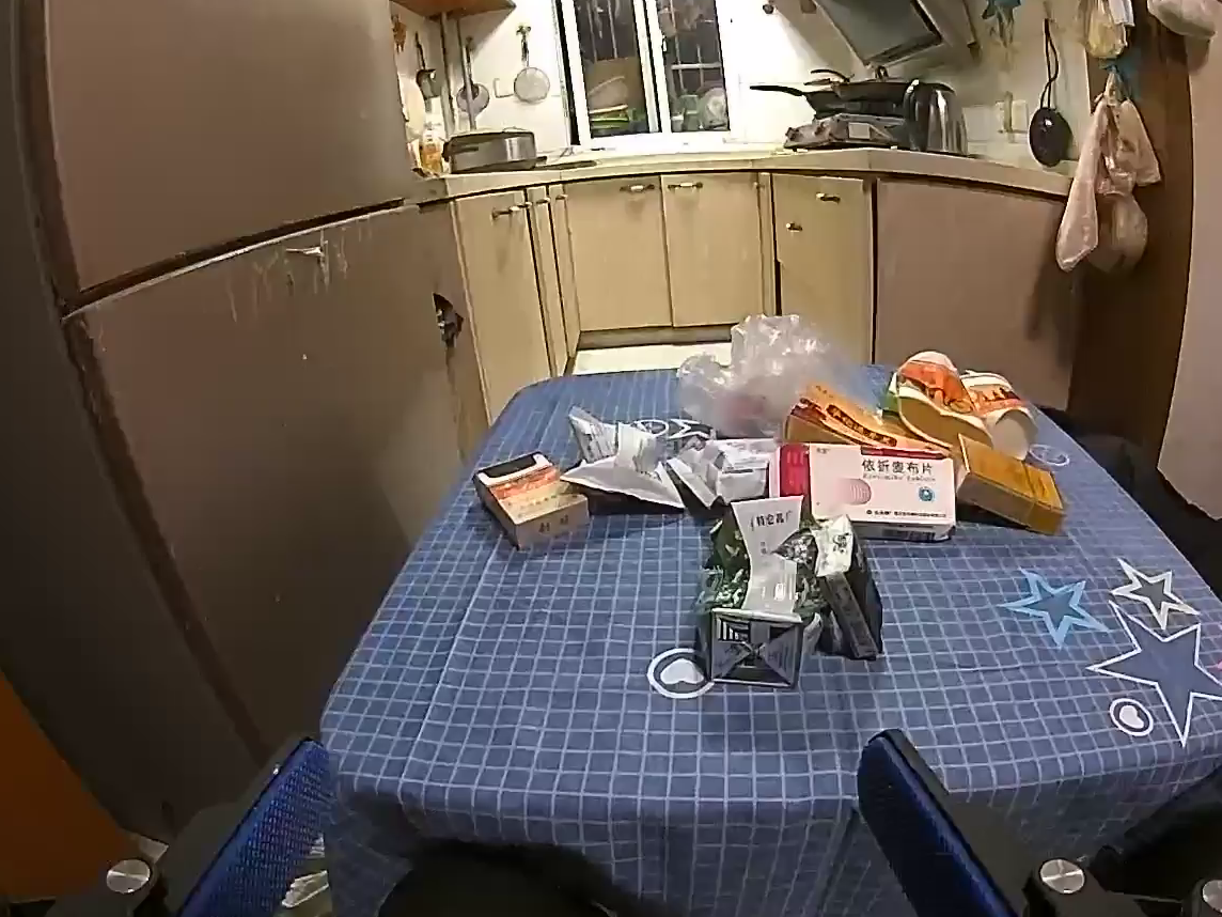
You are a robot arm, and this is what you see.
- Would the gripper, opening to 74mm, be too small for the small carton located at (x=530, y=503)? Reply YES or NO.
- NO
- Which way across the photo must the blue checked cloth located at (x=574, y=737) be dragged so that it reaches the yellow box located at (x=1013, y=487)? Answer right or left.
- right
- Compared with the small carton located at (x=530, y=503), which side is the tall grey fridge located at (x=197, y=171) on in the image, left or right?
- left
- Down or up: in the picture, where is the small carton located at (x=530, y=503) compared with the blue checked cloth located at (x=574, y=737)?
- up
